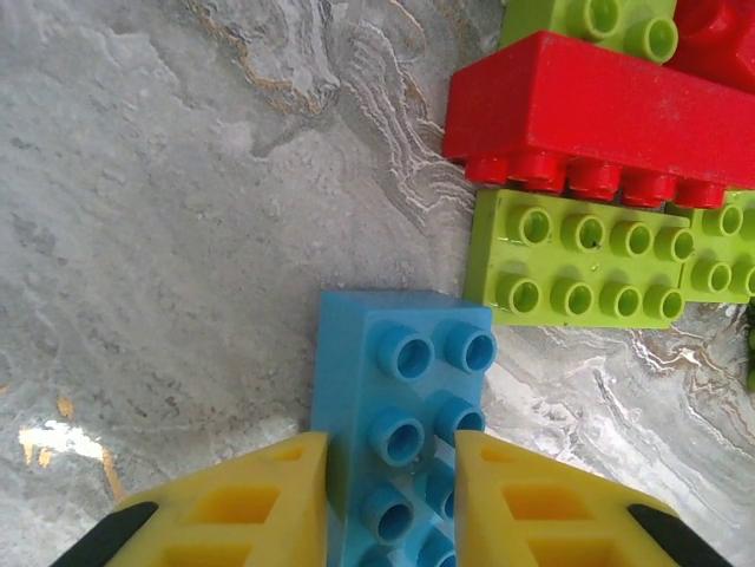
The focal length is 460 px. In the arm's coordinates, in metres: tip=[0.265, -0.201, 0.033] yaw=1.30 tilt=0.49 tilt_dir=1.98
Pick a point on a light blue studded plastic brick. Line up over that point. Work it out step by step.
Light blue studded plastic brick: pixel (395, 403)
Going straight down, the gripper lands at: (389, 458)
Offset right in the picture ≈ -0.001 m
Offset up in the picture ≈ 0.013 m
Picture right, in the arm's axes = (cos(yaw), sin(yaw)) = (cos(1.30), sin(1.30)) = (0.267, 0.964)
Picture up, in the arm's axes = (-sin(yaw), cos(yaw)) = (-0.964, 0.267)
Move = offset right × picture right + offset up × picture up = -0.001 × (0.267, 0.964) + 0.013 × (-0.964, 0.267) = (-0.013, 0.003) m
New position = tip + move = (0.265, -0.201) + (-0.013, 0.003) = (0.252, -0.198) m
Length of the move = √((-0.013)² + 0.003²) = 0.013 m
Lined up already (within 0.02 m)? 0.013 < 0.02, so yes
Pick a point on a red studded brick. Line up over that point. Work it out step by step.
Red studded brick: pixel (590, 112)
Going straight down, the gripper lands at: (389, 458)
Offset right in the picture ≈ 0.033 m
Offset up in the picture ≈ 0.066 m
Picture right, in the arm's axes = (cos(yaw), sin(yaw)) = (cos(1.30), sin(1.30)) = (0.267, 0.964)
Picture up, in the arm's axes = (-sin(yaw), cos(yaw)) = (-0.964, 0.267)
Move = offset right × picture right + offset up × picture up = 0.033 × (0.267, 0.964) + 0.066 × (-0.964, 0.267) = (-0.055, 0.049) m
New position = tip + move = (0.265, -0.201) + (-0.055, 0.049) = (0.210, -0.152) m
Length of the move = √((-0.055)² + 0.049²) = 0.074 m
Lined up already (within 0.02 m)? 0.074 ≥ 0.02, so no
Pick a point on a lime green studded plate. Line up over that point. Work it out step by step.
Lime green studded plate: pixel (578, 261)
Going straight down, the gripper lands at: (389, 458)
Offset right in the picture ≈ 0.054 m
Offset up in the picture ≈ 0.036 m
Picture right, in the arm's axes = (cos(yaw), sin(yaw)) = (cos(1.30), sin(1.30)) = (0.267, 0.964)
Picture up, in the arm's axes = (-sin(yaw), cos(yaw)) = (-0.964, 0.267)
Move = offset right × picture right + offset up × picture up = 0.054 × (0.267, 0.964) + 0.036 × (-0.964, 0.267) = (-0.020, 0.062) m
New position = tip + move = (0.265, -0.201) + (-0.020, 0.062) = (0.245, -0.139) m
Length of the move = √((-0.020)² + 0.062²) = 0.065 m
Lined up already (within 0.02 m)? 0.065 ≥ 0.02, so no
